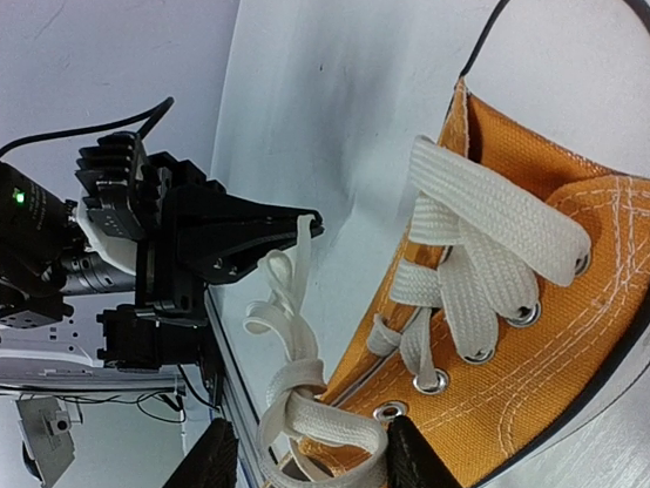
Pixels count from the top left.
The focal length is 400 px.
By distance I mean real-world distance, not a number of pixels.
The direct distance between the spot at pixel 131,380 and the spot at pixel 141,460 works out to 54.0 cm.
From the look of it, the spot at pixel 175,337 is 51.5 cm from the camera.
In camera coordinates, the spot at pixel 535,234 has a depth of 7.5 cm.
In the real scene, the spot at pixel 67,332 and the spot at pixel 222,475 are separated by 46.4 cm, point to point.
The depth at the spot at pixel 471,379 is 9.3 cm.
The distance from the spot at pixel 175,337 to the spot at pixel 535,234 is 52.0 cm.
